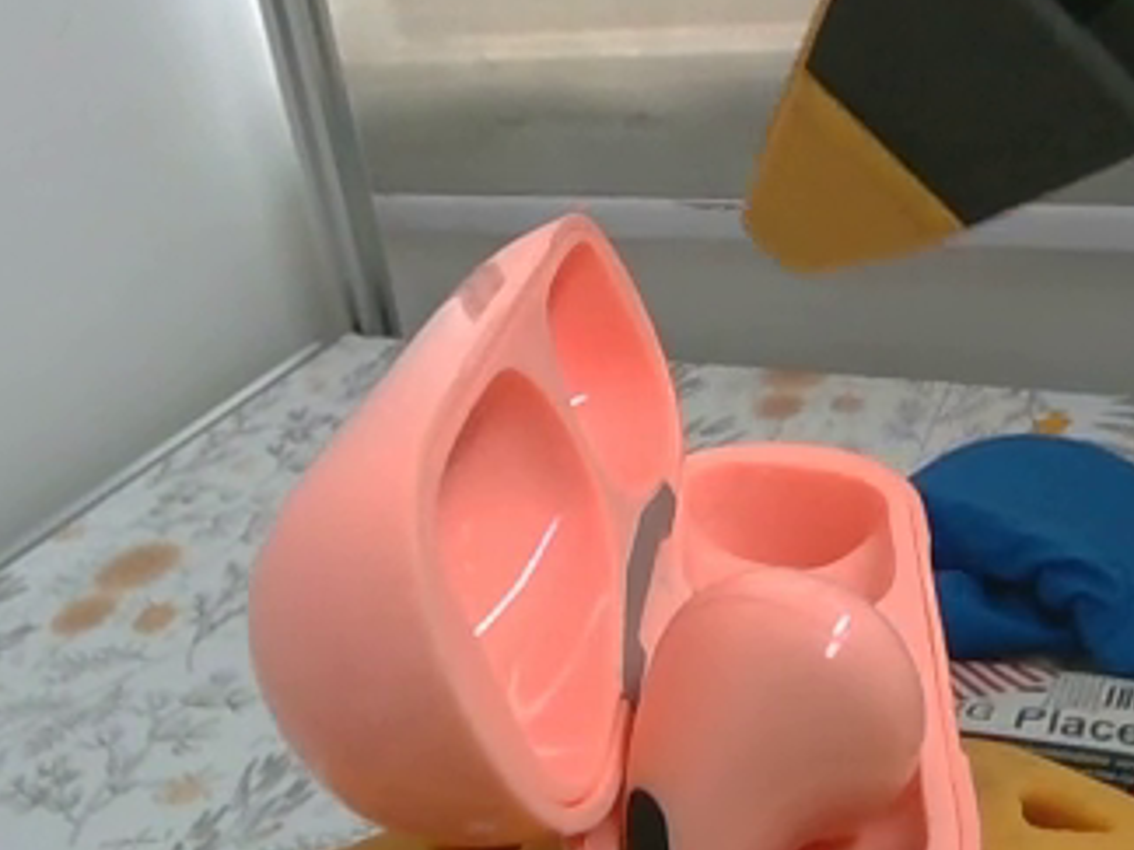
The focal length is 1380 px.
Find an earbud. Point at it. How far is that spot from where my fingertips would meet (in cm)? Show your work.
Where the fingertips would meet: pixel (765, 835), depth ≈ 9.3 cm
Earbud: pixel (778, 715), depth ≈ 6.8 cm
Ahead = object depth − fingertip depth = 6.8 − 9.3 = -2.5 cm
Right of the fingertips ≈ 0.0 cm
Down from the fingertips ≈ -1.6 cm
Straight-line distance = √(ahead² + right² + down²) = √((-2.5)² + 0.0² + (-1.6)²) = 3.0 cm
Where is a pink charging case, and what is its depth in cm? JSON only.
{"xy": [509, 470], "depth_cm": 8.0}
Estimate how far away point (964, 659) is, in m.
0.508
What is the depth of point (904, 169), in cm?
21.7
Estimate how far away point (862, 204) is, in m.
0.224
